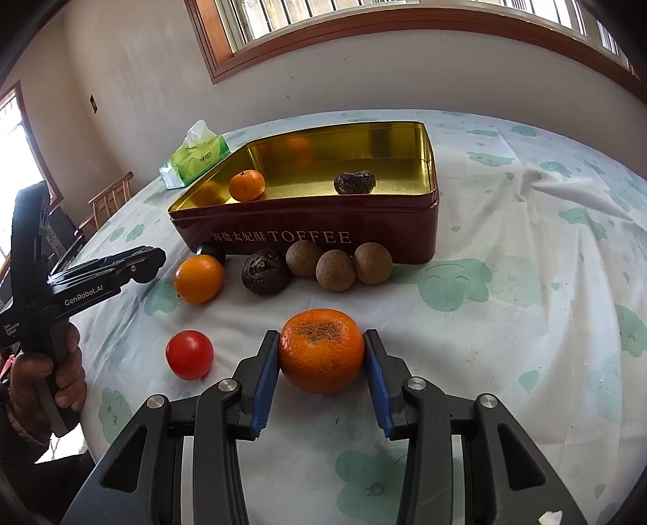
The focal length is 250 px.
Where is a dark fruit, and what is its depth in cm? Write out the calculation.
Pixel: (266, 274)
Edge pixels: (245, 286), (285, 260)
Apparent size = √((285 - 245)² + (286 - 260)²) = 48 px
Actual size ≈ 3.3 cm
Depth = focal length · actual size / apparent size = 250 · 3.3 / 48 = 17.2 cm
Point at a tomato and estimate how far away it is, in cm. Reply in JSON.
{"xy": [189, 349], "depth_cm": 12.4}
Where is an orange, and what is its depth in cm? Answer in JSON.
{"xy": [320, 343], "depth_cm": 10.3}
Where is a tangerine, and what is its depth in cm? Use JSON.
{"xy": [246, 186], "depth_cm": 25.8}
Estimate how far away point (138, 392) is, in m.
0.133
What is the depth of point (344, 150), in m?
0.289
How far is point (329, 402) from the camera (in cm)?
11.2
